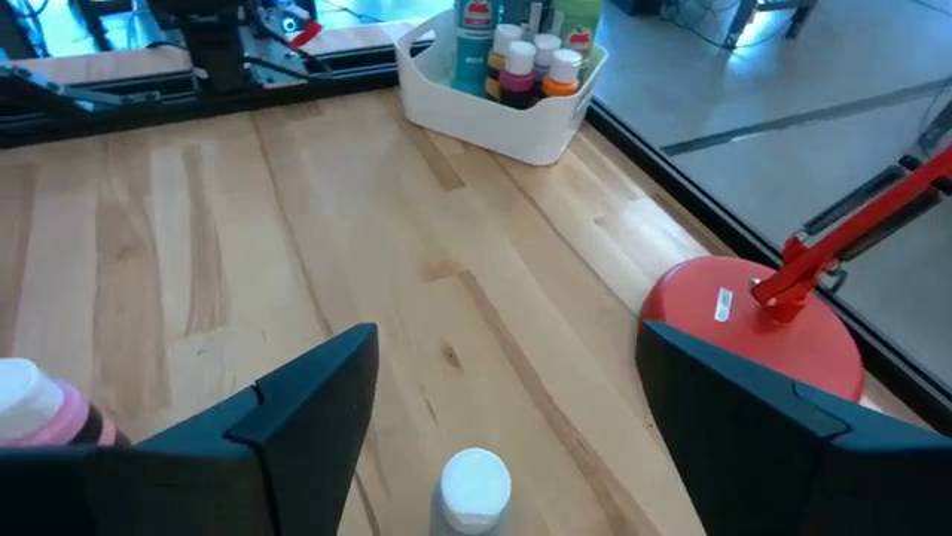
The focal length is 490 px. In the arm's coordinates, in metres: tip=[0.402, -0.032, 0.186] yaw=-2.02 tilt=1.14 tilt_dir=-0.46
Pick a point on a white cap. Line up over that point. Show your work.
White cap: at (476, 487)
Going straight down, the gripper lands at: (496, 499)
Gap right in the image ≈ -0.007 m
Gap up in the image ≈ 0.003 m
Image right, in the arm's axes = (cos(yaw), sin(yaw)) = (cos(-2.02), sin(-2.02)) = (-0.434, -0.901)
Image up, in the arm's axes = (-sin(yaw), cos(yaw)) = (0.901, -0.434)
Move = gap right * image right + gap up * image up = -0.007 * (-0.434, -0.901) + 0.003 * (0.901, -0.434) = (0.006, 0.005) m
New position = tip + move = (0.402, -0.032) + (0.006, 0.005) = (0.408, -0.027) m
Distance to move = sqrt(0.006^2 + 0.005^2) = 0.008 m
Lined up before the move (within 0.02 m)? 0.008 < 0.02, so yes
